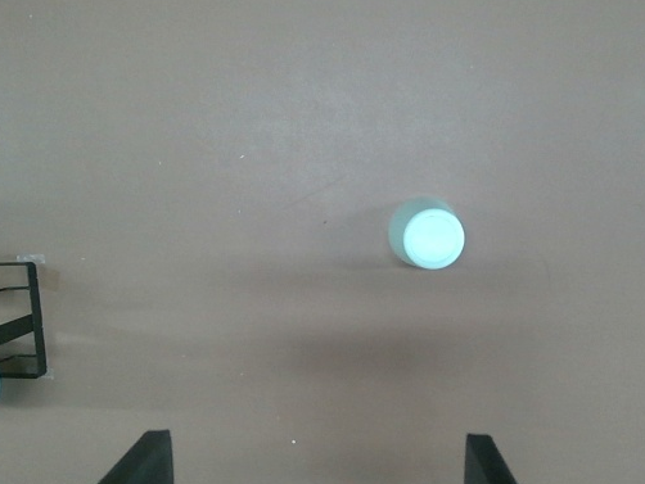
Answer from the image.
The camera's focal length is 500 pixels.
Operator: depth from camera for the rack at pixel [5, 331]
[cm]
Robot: 51.7 cm
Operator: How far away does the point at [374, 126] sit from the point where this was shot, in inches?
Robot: 20.7 in
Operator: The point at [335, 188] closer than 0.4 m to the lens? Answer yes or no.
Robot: no
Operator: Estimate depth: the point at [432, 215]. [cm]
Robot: 44.3 cm
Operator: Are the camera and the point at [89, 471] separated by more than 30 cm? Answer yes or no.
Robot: yes
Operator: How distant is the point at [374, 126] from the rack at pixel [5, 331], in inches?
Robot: 16.9 in
